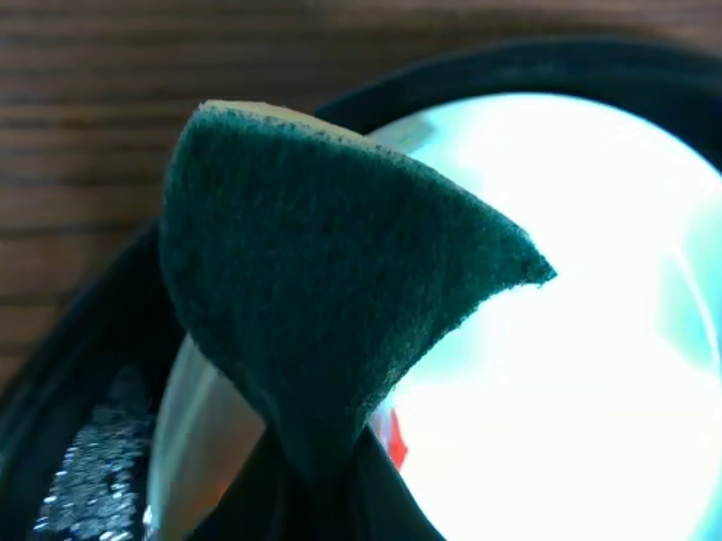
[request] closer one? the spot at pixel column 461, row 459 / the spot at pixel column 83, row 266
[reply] The spot at pixel column 83, row 266
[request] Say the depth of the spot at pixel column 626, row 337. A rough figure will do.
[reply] Around 15 centimetres
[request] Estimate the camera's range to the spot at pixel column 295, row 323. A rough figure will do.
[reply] Around 7 centimetres
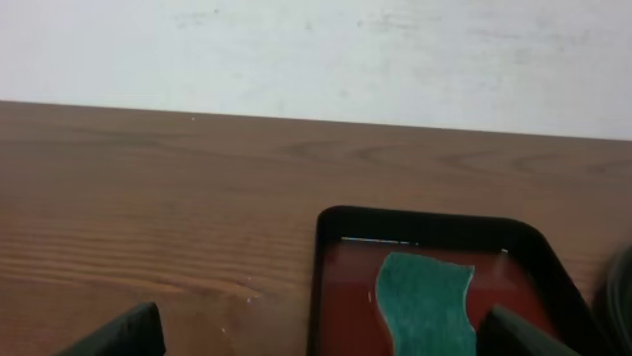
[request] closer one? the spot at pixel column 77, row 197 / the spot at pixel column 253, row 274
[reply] The spot at pixel column 253, row 274
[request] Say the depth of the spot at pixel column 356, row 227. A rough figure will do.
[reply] Around 36 centimetres
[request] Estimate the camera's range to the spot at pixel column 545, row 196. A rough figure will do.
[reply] Around 47 centimetres
